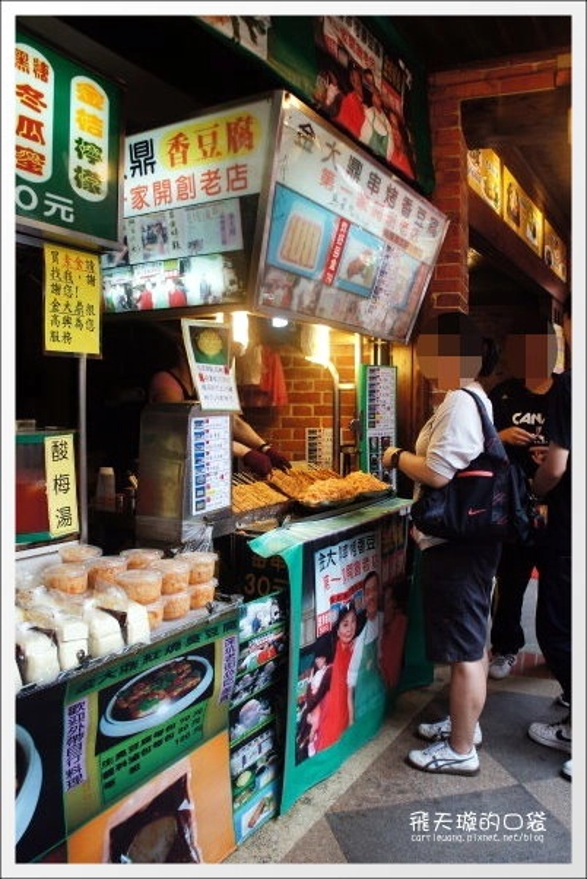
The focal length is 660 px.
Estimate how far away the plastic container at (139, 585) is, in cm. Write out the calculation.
Edge pixels: (117, 583), (162, 583)
Real size ≈ 12.6 cm
Size in pixels = 162 − 117 = 45 px
Depth = focal length × real size ÷ size in pixels = 660 × 12.6 ÷ 45 = 184.8 cm
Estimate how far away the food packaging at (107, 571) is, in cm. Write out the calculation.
Edge pixels: (87, 568), (127, 568)
Real size ≈ 10.9 cm
Size in pixels = 127 − 87 = 40 px
Depth = focal length × real size ÷ size in pixels = 660 × 10.9 ÷ 40 = 179.8 cm
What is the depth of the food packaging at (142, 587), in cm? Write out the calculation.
Edge pixels: (117, 583), (162, 583)
Real size ≈ 12.6 cm
Size in pixels = 162 − 117 = 45 px
Depth = focal length × real size ÷ size in pixels = 660 × 12.6 ÷ 45 = 184.8 cm
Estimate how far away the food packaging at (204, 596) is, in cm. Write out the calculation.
Edge pixels: (214, 578), (190, 609)
Real size ≈ 11.1 cm
Size in pixels = √((214 − 190)² + (609 − 578)²) = 39 px
Depth = focal length × real size ÷ size in pixels = 660 × 11.1 ÷ 39 = 187.8 cm
